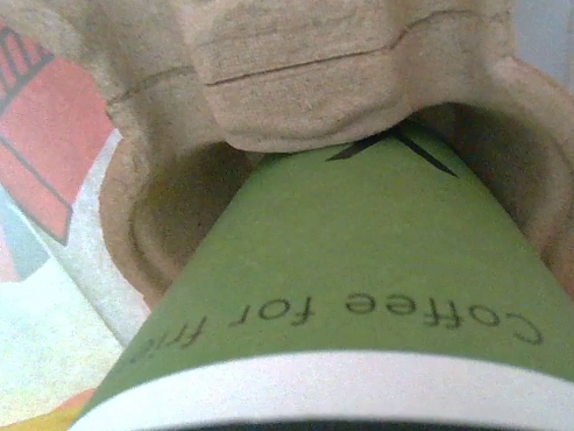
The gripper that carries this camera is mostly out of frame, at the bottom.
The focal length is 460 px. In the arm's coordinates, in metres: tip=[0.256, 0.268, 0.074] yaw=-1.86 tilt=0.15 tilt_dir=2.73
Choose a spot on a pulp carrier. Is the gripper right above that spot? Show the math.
Pulp carrier: pixel (299, 28)
Going straight down, the gripper lands at: (359, 237)
Gap right in the picture ≈ -0.011 m
Gap up in the picture ≈ 0.065 m
Picture right, in the arm's axes = (cos(yaw), sin(yaw)) = (cos(-1.86), sin(-1.86)) = (-0.285, -0.958)
Picture up, in the arm's axes = (-sin(yaw), cos(yaw)) = (0.958, -0.285)
Move = gap right * picture right + gap up * picture up = -0.011 * (-0.285, -0.958) + 0.065 * (0.958, -0.285) = (0.065, -0.008) m
Target = tip + move = (0.256, 0.268) + (0.065, -0.008) = (0.321, 0.260) m
Length of the move = sqrt(0.065^2 + (-0.008)^2) = 0.065 m
Lined up (within 0.02 m)? 0.065 >= 0.02, so no
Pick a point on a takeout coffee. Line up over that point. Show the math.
Takeout coffee: pixel (368, 274)
Going straight down, the gripper lands at: (359, 237)
Gap right in the picture ≈ 0.002 m
Gap up in the picture ≈ 0.042 m, ignoring height (the point only appears below the landing spot because of the viewpoint)
Picture right, in the arm's axes = (cos(yaw), sin(yaw)) = (cos(-1.86), sin(-1.86)) = (-0.285, -0.958)
Picture up, in the arm's axes = (-sin(yaw), cos(yaw)) = (0.958, -0.285)
Move = gap right * picture right + gap up * picture up = 0.002 * (-0.285, -0.958) + 0.042 * (0.958, -0.285) = (0.040, -0.014) m
Target = tip + move = (0.256, 0.268) + (0.040, -0.014) = (0.296, 0.254) m
Length of the move = sqrt(0.040^2 + (-0.014)^2) = 0.042 m
Lined up to begin with (within 0.02 m)? 0.042 >= 0.02, so no
